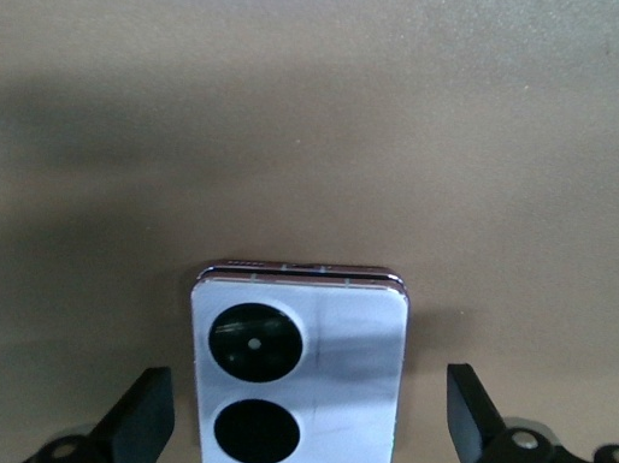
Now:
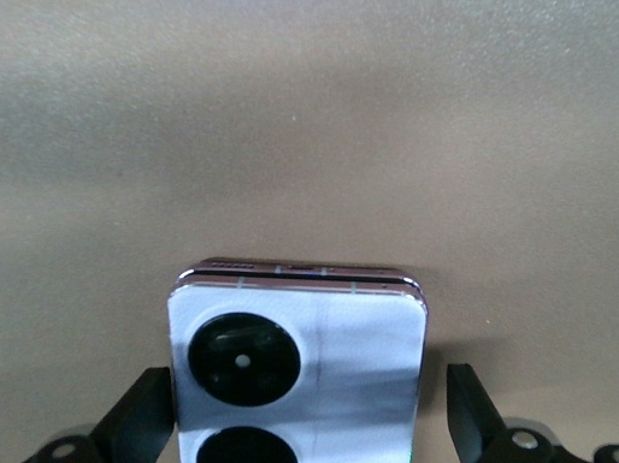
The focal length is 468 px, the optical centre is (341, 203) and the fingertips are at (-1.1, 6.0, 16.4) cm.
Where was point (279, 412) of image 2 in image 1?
[284, 387]
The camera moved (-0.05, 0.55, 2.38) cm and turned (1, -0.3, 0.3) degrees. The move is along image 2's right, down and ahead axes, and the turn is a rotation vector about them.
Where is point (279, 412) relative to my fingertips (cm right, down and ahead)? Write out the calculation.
In image 1: (284, 387)
Lens distortion: small
Without the rotation = (284, 387) rotated by (-1, 0.3, -0.3) degrees = (287, 397)
Disparity in y = 397 - 412 = -15 px
Pixels from centre = 397 - 203 = 194 px
Depth = (focal length · move down - pixels from centre · move ahead) / disparity = (468 · 0.55 - 194 · 2.38) / (-15) = (257.4 - 461.72) / (-15) = -204.32 / (-15) = 13.6 cm
Right of the camera = (x - centre x) · depth / focal length = (279 - 341) · 13.6 / 468 = -1.8 cm
Down from the camera = (y - centre y) · depth / focal length = (412 - 203) · 13.6 / 468 = 6.1 cm
Offset = (right, down, depth) - fingertips = (-1.8, 6.1, 13.6) - (-1.1, 6.0, 16.4) = (-0.7, 0.1, -2.8) cm
Would closing now pinch that exact spot? maybe
